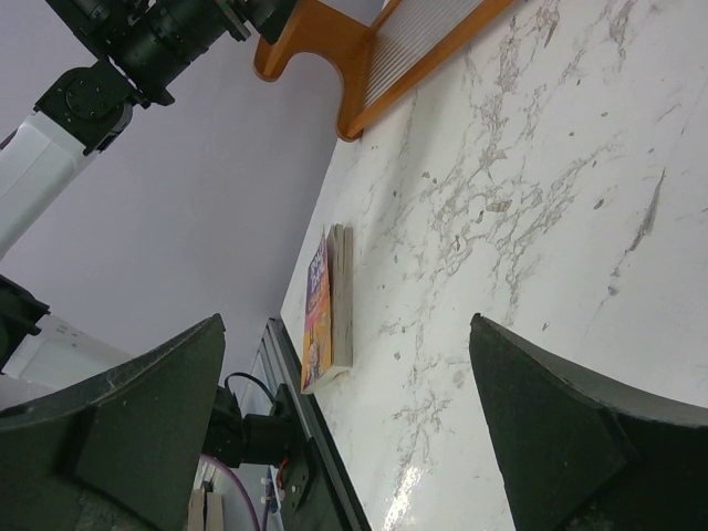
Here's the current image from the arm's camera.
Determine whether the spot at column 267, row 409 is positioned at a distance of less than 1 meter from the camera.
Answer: yep
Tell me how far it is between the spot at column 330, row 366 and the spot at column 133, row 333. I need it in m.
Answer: About 0.484 meters apart.
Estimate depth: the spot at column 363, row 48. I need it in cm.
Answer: Its depth is about 65.1 centimeters.
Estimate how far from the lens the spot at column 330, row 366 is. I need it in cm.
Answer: 48.7 centimeters, roughly.
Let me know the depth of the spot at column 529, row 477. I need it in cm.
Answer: It's 10.1 centimeters away.
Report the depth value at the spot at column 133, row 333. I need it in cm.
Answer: Close to 78.9 centimeters.
